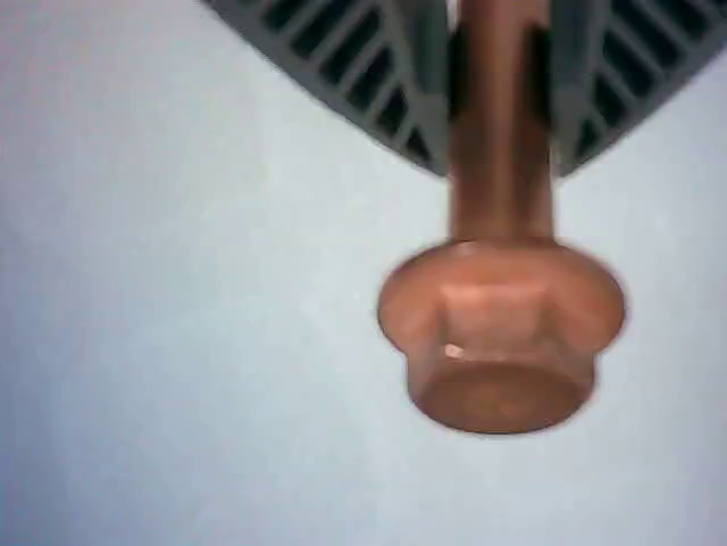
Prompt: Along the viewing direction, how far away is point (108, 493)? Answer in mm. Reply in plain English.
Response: Measured from the camera, point (108, 493) is 254 millimetres away.

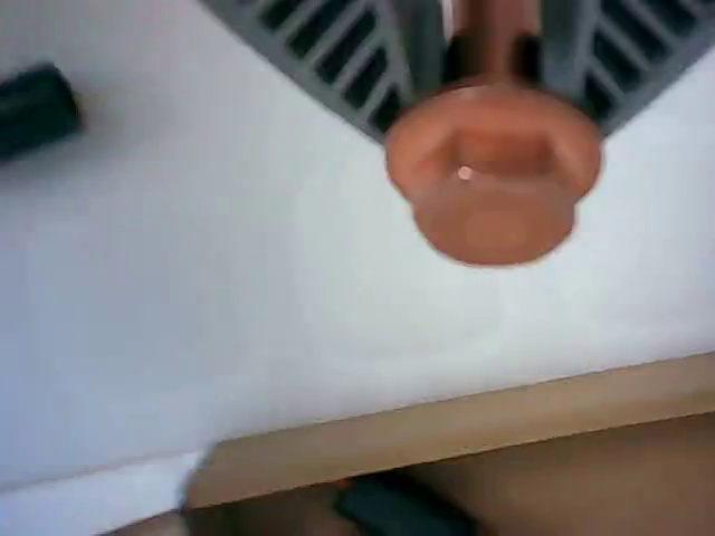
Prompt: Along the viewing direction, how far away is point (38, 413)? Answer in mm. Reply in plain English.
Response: Measured from the camera, point (38, 413) is 279 millimetres away.

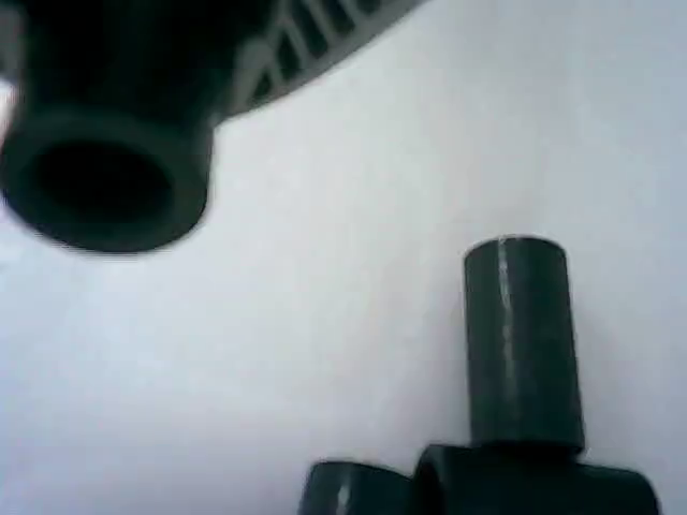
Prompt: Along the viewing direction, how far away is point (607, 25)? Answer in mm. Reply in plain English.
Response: Measured from the camera, point (607, 25) is 161 millimetres away.

